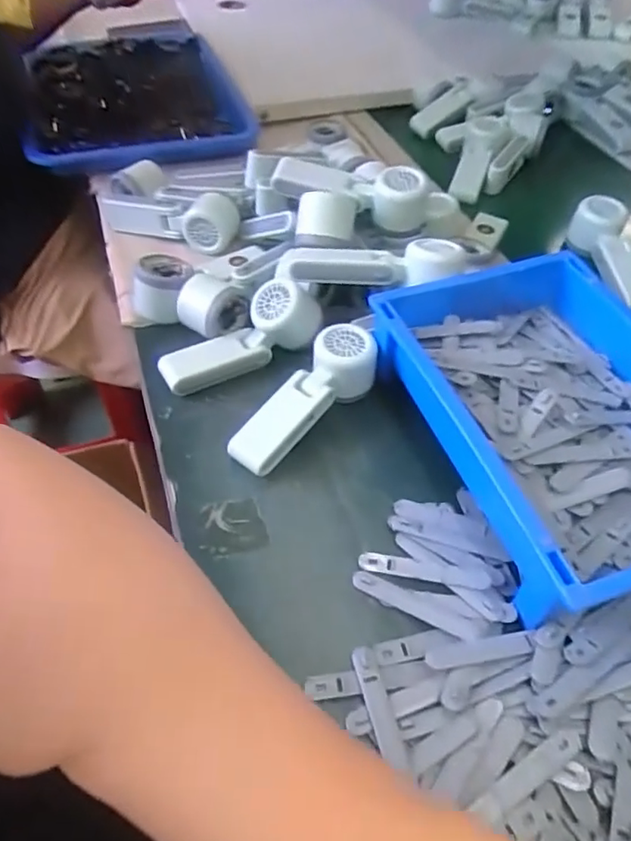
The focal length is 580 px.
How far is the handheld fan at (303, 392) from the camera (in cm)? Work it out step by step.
Edges: (369, 331), (252, 472)
Physical span ≈ 16.6 cm
Span in pixels = sqrt((369 - 252)^2 + (472 - 331)^2) = 183 px
Depth = focal length * physical span / span in pixels = 580 * 16.6 / 183 = 52.6 cm
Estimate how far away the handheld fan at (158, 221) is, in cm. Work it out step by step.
Edges: (110, 227), (240, 222)
Physical span ≈ 15.8 cm
Span in pixels = sqrt((240 - 110)^2 + (227 - 222)^2) = 130 px
Depth = focal length * physical span / span in pixels = 580 * 15.8 / 130 = 70.5 cm
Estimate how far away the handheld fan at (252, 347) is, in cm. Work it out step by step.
Edges: (173, 394), (311, 296)
Physical span ≈ 16.5 cm
Span in pixels = sqrt((311 - 173)^2 + (394 - 296)^2) = 169 px
Depth = focal length * physical span / span in pixels = 580 * 16.5 / 169 = 56.6 cm
